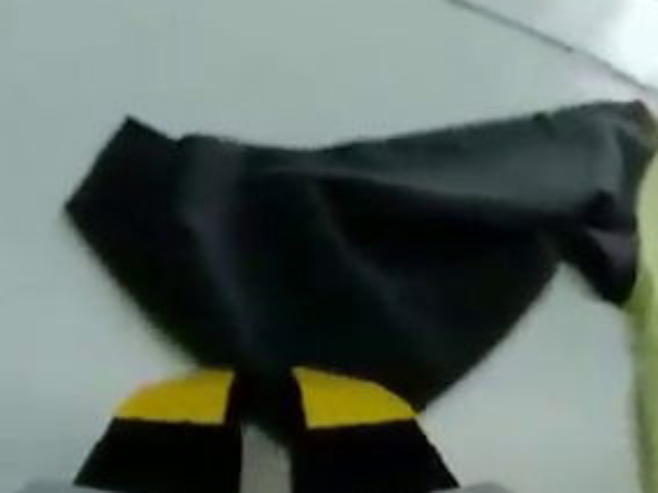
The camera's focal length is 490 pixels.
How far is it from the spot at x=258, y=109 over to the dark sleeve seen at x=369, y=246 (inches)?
around 3.0 inches
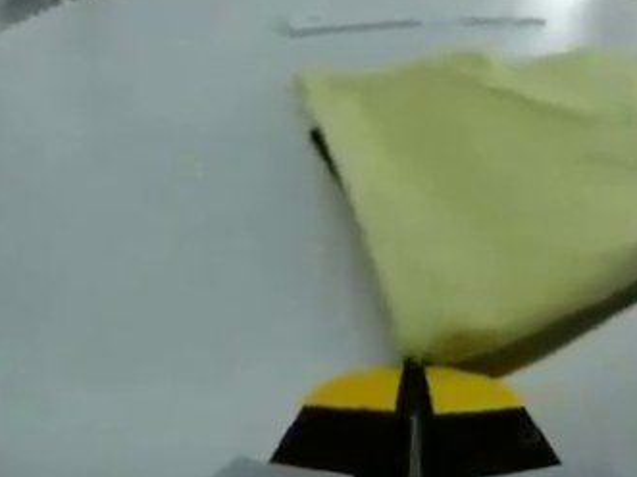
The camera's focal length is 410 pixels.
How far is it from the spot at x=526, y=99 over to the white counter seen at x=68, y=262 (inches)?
around 11.1 inches
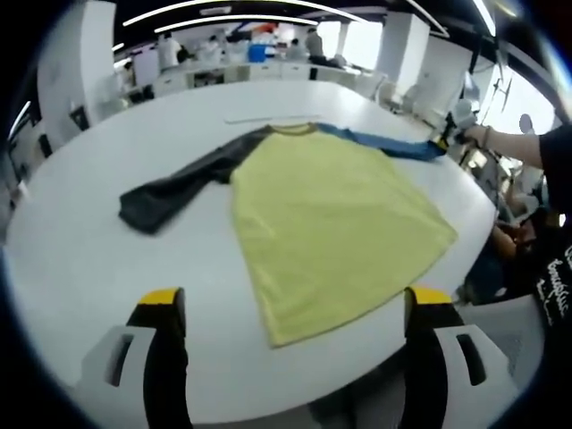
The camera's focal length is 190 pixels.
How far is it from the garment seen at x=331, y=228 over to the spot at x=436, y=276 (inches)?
around 7.3 inches
